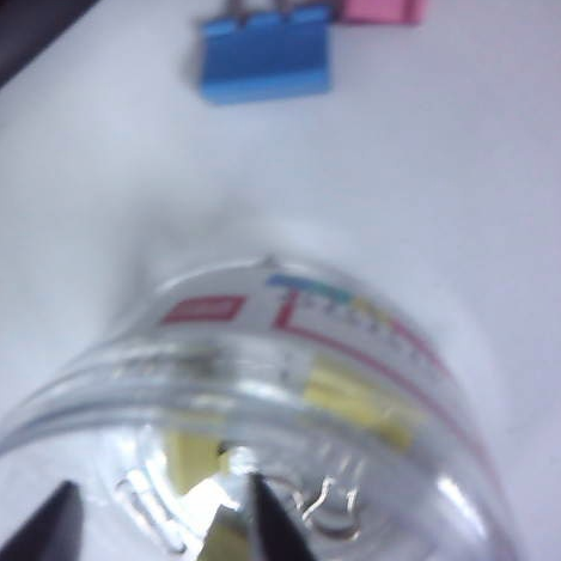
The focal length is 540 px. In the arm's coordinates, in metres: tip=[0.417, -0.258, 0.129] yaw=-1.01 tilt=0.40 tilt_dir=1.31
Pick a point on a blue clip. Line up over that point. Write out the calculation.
Blue clip: pixel (266, 55)
Going straight down, the gripper lands at: (229, 392)
Offset right in the picture ≈ 0.009 m
Offset up in the picture ≈ 0.076 m
Picture right, in the arm's axes = (cos(yaw), sin(yaw)) = (cos(-1.01), sin(-1.01)) = (0.532, -0.847)
Picture up, in the arm's axes = (-sin(yaw), cos(yaw)) = (0.847, 0.532)
Move = offset right * picture right + offset up * picture up = 0.009 * (0.532, -0.847) + 0.076 * (0.847, 0.532) = (0.069, 0.033) m
Goal = tip + move = (0.417, -0.258) + (0.069, 0.033) = (0.486, -0.225) m
Distance to move = sqrt(0.069^2 + 0.033^2) = 0.076 m
Lined up before the move (within 0.02 m)? 0.076 >= 0.02, so no
